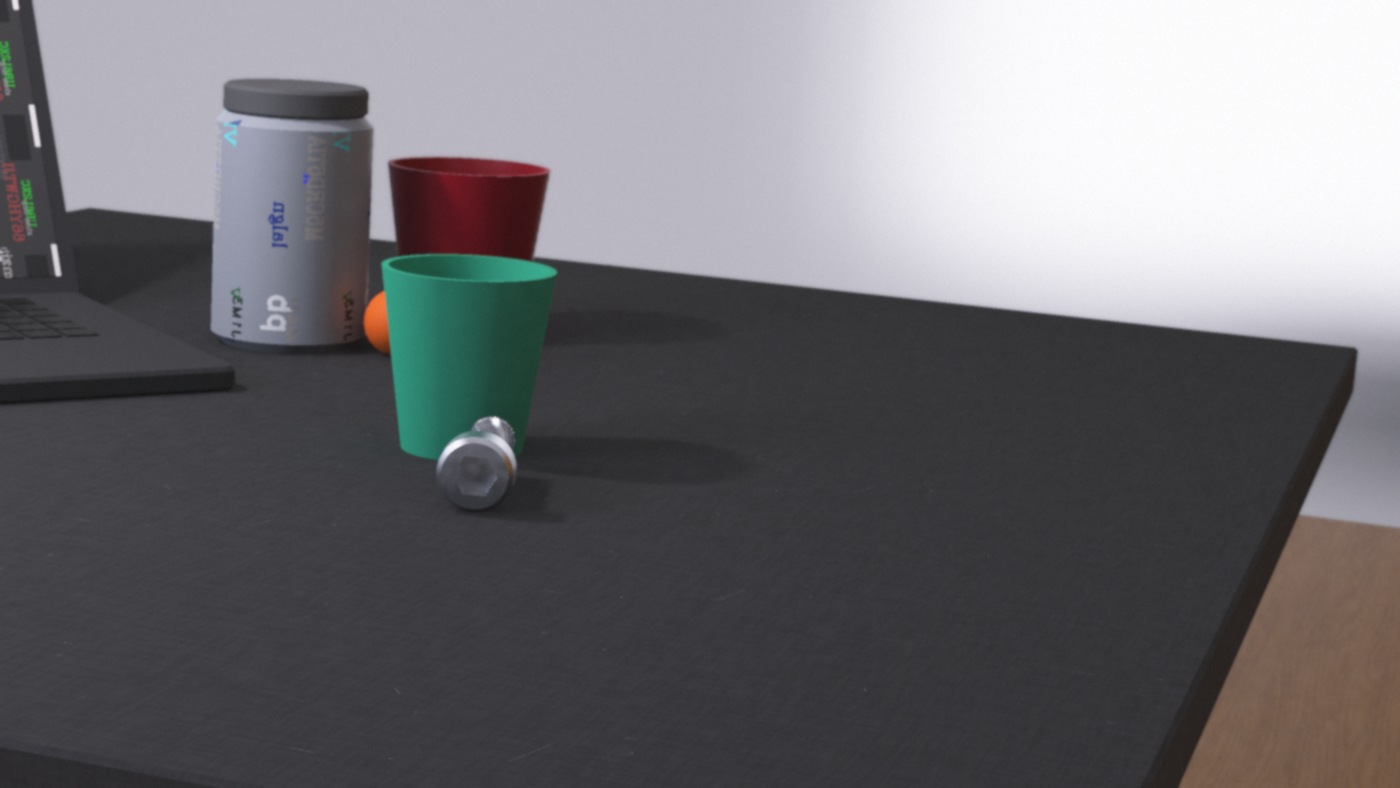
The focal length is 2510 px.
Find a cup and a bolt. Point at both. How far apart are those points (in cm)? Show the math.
Cup: pixel (464, 343), depth: about 107.3 cm
Bolt: pixel (478, 467), depth: about 100.6 cm
Gap in the image plane: about 5.2 cm
Depth gap = 107.3 - 100.6 = 6.7 cm
Straight-line distance = sqrt(gap in the image plane^2 + depth gap^2) = sqrt(5.2^2 + 6.7^2) = 8.5 cm
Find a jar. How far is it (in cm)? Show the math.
Position in the image: (292, 216)
Edges: (288, 353), (296, 79)
Apparent size = sqrt((296 - 288)^2 + (353 - 79)^2) = 274 px
Physical size: about 14.1 cm
Depth = focal length * physical size / apparent size = 2510 * 14.1 / 274 = 129.2 cm
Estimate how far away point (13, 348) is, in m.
1.217
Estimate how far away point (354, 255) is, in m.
1.317
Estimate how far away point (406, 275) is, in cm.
107.3
